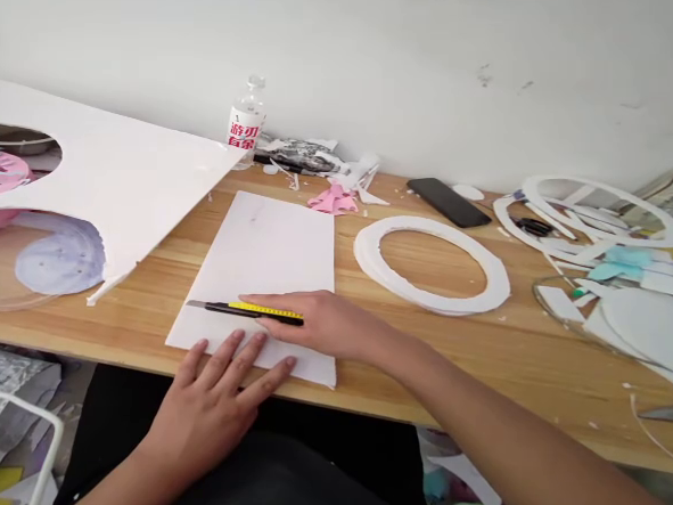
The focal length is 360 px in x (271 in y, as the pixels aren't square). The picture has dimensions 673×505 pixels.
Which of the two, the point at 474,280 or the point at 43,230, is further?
the point at 474,280

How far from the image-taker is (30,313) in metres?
0.338

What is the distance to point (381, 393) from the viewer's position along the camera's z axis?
1.417 ft

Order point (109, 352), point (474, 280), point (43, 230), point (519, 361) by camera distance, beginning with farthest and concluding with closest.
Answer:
point (474, 280) → point (519, 361) → point (43, 230) → point (109, 352)

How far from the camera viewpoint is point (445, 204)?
2.540 feet

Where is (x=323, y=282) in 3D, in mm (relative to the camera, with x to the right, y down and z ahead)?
(-21, 53, 509)

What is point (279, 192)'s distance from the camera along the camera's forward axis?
0.631 meters

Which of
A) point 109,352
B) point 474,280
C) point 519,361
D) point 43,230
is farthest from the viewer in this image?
point 474,280

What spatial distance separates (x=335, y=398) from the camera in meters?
0.407

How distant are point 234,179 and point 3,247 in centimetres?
39.3

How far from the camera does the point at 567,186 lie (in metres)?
0.854

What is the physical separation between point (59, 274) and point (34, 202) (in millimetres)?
124

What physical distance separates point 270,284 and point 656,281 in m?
0.578

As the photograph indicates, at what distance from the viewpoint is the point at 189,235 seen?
0.493 m

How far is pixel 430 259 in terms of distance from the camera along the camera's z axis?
2.026ft

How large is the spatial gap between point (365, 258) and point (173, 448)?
37.8 centimetres

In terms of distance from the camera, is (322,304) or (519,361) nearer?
(322,304)

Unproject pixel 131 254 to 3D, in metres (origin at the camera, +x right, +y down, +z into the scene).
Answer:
(-0.225, 0.007, 0.366)

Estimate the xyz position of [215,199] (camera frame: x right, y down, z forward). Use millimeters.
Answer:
(-196, -115, 567)

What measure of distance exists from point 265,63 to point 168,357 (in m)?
0.580

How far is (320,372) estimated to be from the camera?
419 mm

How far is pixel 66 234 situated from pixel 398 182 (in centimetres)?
62.8

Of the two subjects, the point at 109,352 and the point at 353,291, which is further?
the point at 353,291
